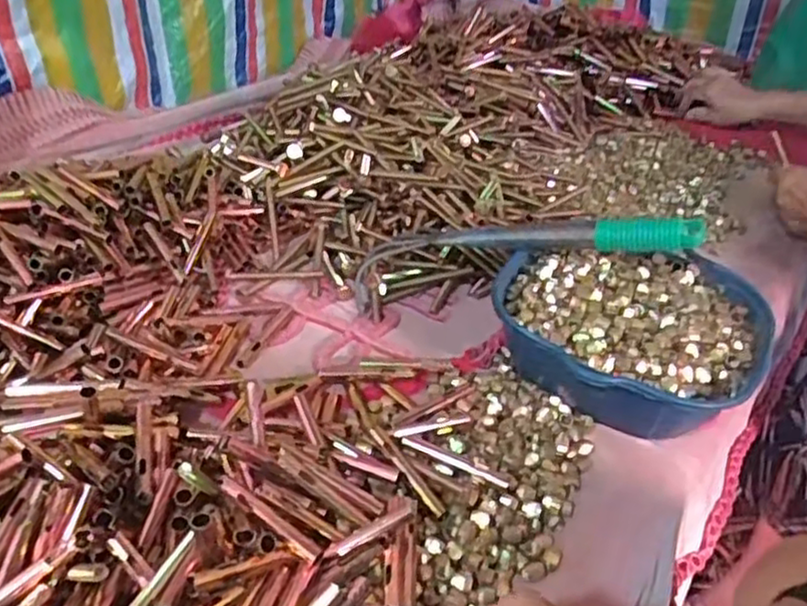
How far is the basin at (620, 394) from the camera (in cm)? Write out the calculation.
Edges: (496, 314), (775, 318)
True size ≈ 25.0 cm
Size in the image = √((775 − 496)² + (318 − 314)²) = 279 px
Focal length ≈ 690 px
Distance = focal length × true size / size in the image = 690 × 25.0 / 279 = 61.8 cm
